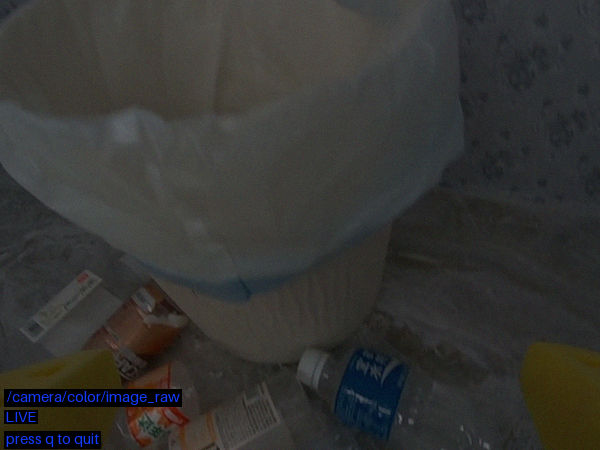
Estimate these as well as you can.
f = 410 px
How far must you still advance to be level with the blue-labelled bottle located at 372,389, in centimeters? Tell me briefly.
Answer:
15.7 cm along the approach axis.
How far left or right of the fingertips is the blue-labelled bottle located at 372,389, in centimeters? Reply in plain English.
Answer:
For the blue-labelled bottle located at 372,389: 4.3 cm to the right.
